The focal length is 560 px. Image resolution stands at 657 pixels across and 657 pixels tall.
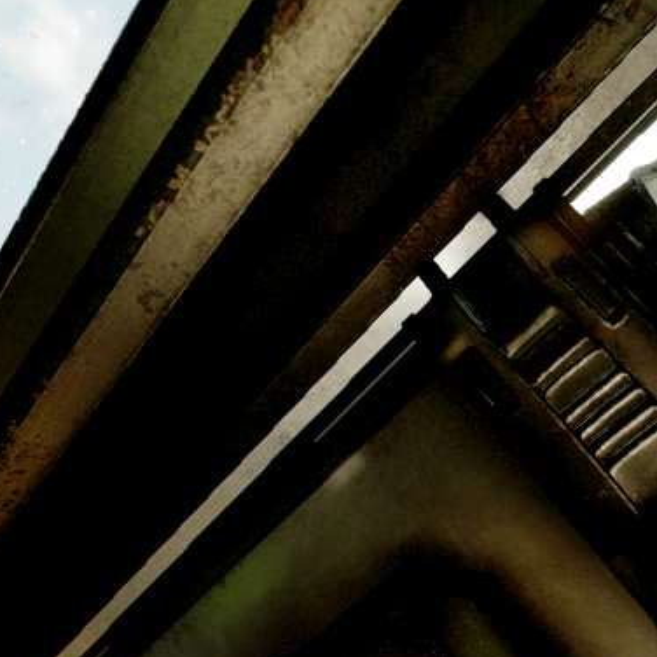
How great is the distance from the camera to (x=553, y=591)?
94 cm

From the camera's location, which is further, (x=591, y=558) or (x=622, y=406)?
(x=591, y=558)

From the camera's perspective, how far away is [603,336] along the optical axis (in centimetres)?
78

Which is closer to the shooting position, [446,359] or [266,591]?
[446,359]

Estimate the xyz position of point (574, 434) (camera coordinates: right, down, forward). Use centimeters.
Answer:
(38, 16, 80)

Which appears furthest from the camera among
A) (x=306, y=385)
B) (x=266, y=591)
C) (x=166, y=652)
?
(x=166, y=652)

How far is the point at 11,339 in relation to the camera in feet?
3.34

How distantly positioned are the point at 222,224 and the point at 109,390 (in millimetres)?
393

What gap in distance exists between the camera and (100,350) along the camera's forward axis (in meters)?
1.04

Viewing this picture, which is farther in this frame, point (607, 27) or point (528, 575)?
point (528, 575)

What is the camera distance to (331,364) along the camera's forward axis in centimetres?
109

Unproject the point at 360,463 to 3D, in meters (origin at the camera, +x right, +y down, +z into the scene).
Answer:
(0.07, 0.28, 1.13)

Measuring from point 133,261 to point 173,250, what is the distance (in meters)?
0.07

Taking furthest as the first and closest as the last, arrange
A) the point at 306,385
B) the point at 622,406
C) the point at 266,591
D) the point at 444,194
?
the point at 266,591, the point at 306,385, the point at 444,194, the point at 622,406

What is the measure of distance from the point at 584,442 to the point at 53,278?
87cm

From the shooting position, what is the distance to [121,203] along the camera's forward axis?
2.99 feet

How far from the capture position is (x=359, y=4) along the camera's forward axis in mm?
792

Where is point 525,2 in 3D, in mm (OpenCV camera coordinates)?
(273, -437, 795)

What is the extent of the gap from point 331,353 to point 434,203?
0.33m

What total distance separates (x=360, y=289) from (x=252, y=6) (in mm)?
427

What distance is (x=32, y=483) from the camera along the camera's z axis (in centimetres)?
119

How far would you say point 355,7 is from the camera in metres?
0.79

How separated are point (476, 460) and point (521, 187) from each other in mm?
489
